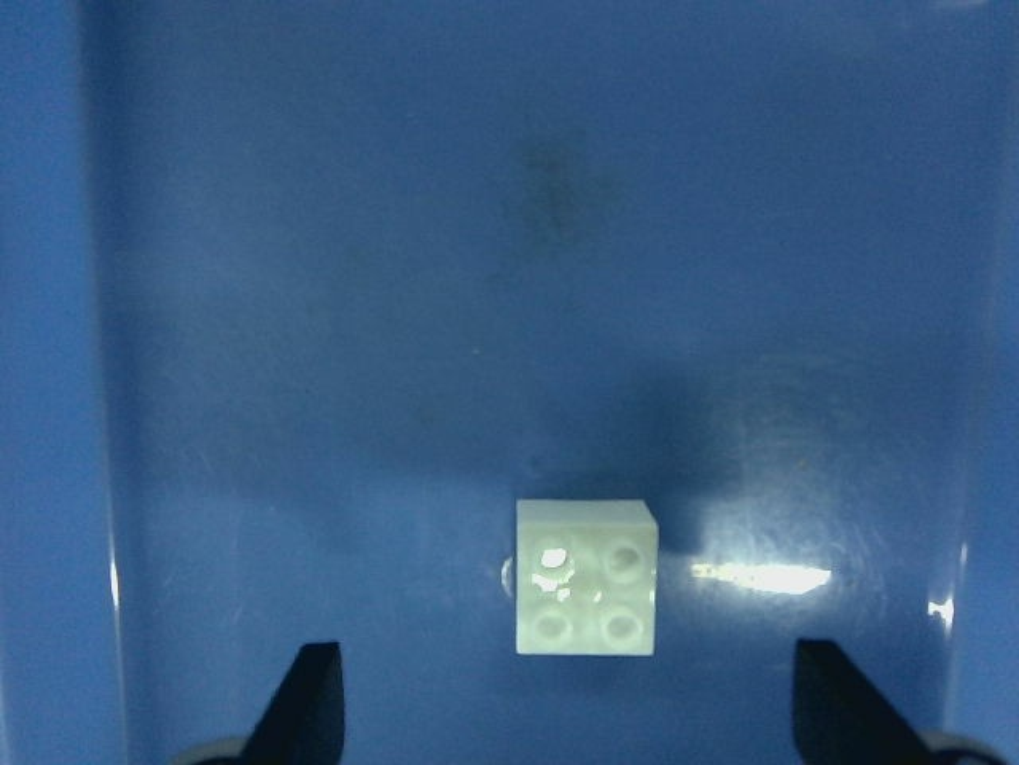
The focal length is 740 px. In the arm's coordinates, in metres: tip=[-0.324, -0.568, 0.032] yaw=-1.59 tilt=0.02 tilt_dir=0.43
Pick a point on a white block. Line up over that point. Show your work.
White block: pixel (585, 553)
Spot straight below the gripper: (566, 615)
Error right in the picture: about 0.005 m
Error up in the picture: about 0.016 m
Picture right, in the arm's axes = (cos(yaw), sin(yaw)) = (cos(-1.59), sin(-1.59)) = (-0.019, -1.000)
Picture up, in the arm's axes = (-sin(yaw), cos(yaw)) = (1.000, -0.019)
Move = error right * picture right + error up * picture up = 0.005 * (-0.019, -1.000) + 0.016 * (1.000, -0.019) = (0.016, -0.005) m
New position = tip + move = (-0.324, -0.568) + (0.016, -0.005) = (-0.308, -0.573) m
Length of the move = sqrt(0.016^2 + (-0.005)^2) = 0.017 m
Lined up before the move (within 0.02 m)? 0.017 < 0.02, so yes
